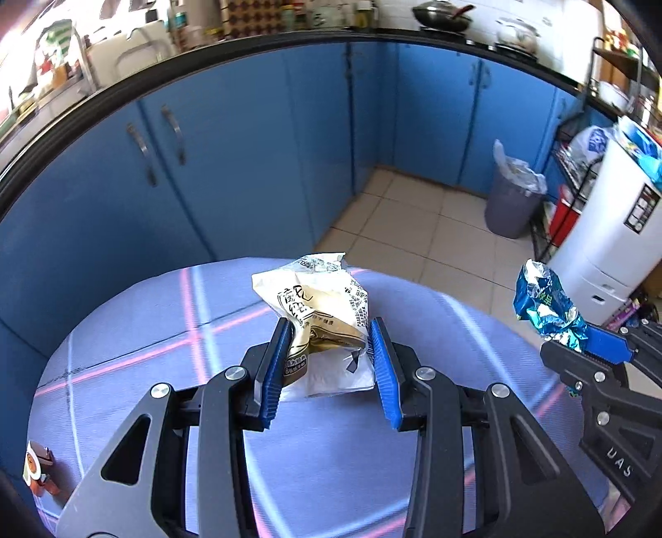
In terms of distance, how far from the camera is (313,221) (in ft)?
2.92

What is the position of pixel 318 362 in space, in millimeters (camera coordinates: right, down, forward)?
(-5, 42, 105)

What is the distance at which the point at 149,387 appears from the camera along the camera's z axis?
0.13 metres

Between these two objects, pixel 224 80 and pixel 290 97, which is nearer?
pixel 224 80

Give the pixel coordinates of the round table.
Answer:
(103,407)

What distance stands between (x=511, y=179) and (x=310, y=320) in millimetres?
1088

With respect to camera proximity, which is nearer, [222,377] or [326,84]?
[222,377]

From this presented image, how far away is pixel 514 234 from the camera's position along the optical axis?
97.9 centimetres

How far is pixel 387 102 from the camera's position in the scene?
104.4 centimetres

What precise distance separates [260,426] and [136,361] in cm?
15.1

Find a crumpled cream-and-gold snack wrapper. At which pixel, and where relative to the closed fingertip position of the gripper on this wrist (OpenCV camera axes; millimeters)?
[321, 319], offset (-4, -12, -22)

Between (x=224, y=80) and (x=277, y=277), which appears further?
(x=224, y=80)

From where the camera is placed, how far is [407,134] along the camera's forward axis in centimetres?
113.1

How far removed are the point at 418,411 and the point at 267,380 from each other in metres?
0.05

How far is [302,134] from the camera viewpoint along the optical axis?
25.27 inches

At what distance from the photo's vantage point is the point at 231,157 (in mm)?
454

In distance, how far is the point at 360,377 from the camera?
10.9 cm

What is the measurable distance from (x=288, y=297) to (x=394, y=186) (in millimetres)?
1284

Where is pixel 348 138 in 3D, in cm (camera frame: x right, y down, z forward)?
(7.2, -49.8, 90.9)
